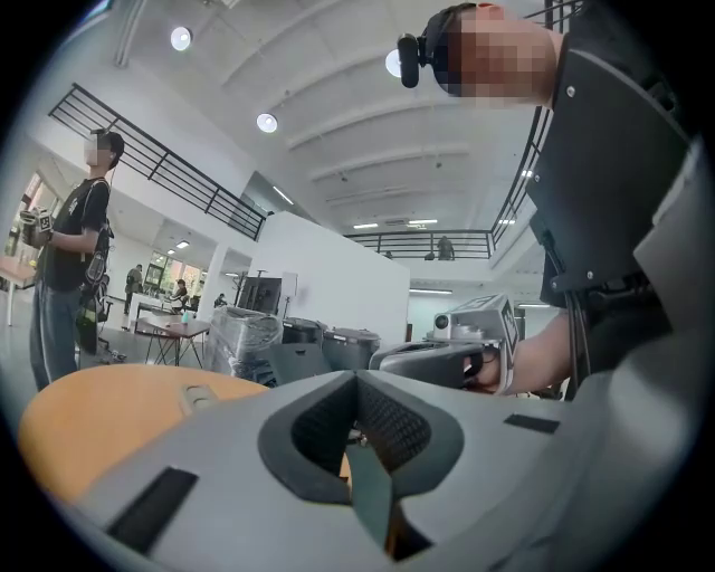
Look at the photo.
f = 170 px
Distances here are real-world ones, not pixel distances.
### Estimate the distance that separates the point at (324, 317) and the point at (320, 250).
Looks like 1731 mm.

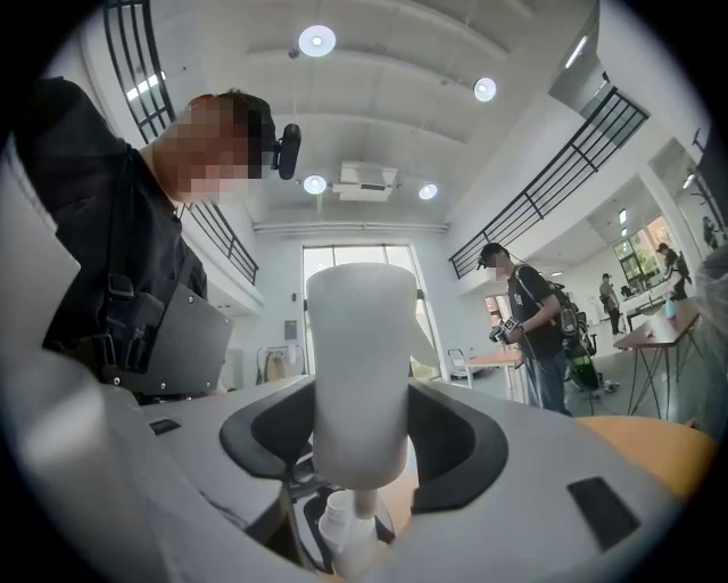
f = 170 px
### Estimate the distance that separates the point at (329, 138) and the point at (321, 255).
Looks like 4130 mm.

